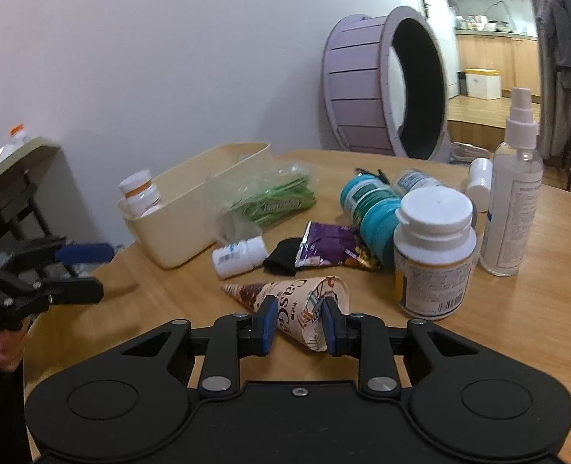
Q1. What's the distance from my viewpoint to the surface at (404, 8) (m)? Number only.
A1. 0.820

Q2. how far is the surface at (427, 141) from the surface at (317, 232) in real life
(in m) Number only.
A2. 1.422

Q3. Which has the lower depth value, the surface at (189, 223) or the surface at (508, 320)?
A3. surface at (508, 320)

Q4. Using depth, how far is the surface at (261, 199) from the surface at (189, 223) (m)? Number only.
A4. 0.077

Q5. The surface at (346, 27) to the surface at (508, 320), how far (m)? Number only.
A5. 1.239

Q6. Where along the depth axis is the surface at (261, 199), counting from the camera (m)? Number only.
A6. 0.288

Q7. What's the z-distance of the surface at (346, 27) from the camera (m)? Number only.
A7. 0.949

